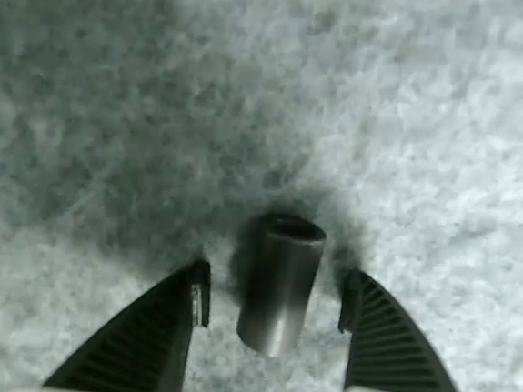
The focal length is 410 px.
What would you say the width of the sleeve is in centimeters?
1.7
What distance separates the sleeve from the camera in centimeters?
10.1
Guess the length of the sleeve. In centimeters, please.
3.6
